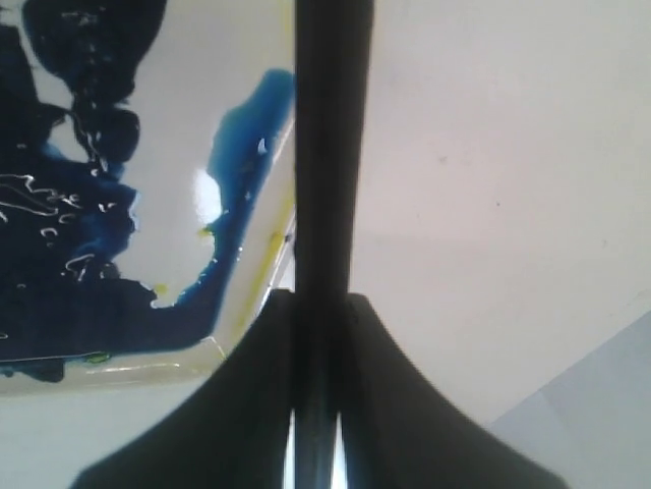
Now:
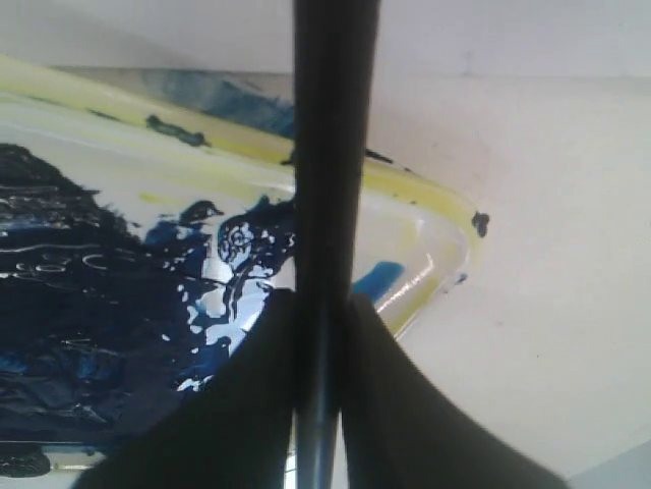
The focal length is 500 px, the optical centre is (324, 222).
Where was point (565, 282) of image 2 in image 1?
[498, 84]
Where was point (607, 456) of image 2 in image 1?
[600, 331]
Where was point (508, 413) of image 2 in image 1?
[476, 280]
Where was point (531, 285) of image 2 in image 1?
[459, 92]
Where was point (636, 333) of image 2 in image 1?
[598, 158]
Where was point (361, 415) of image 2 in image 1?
on the gripper
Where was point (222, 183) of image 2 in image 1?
out of view
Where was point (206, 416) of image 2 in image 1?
on the gripper
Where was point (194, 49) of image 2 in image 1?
out of view
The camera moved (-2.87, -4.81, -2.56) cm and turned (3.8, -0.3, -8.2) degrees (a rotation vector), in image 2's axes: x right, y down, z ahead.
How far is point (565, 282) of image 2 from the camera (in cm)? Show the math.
Same point in image 1: (498, 84)
Lens distortion: small
With the camera's turn undone = (498, 84) rotated by (-3.8, 0.3, 8.2) degrees = (514, 145)
Shift in y = 145 − 282 = -137 px
Pixels from centre = 145 − 222 = -77 px
Depth = (focal length × move down − pixels from centre × move ahead) ÷ shift = (500 × (-4.81) − (-77) × (-2.56)) ÷ (-137) = (-2405 − 197.12) ÷ (-137) = -2602.12 ÷ (-137) = 19.0 cm
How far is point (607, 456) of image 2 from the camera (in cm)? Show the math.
Same point in image 1: (600, 331)
Lens distortion: small
With the camera's turn undone = (600, 331) rotated by (-3.8, 0.3, 8.2) degrees = (588, 406)
Shift in y = 406 − 456 = -50 px
Pixels from centre = 406 − 222 = 184 px
Depth = (focal length × move down − pixels from centre × move ahead) ÷ shift = (500 × (-4.81) − 184 × (-2.56)) ÷ (-50) = (-2405 − (-471.04)) ÷ (-50) = -1933.96 ÷ (-50) = 38.7 cm
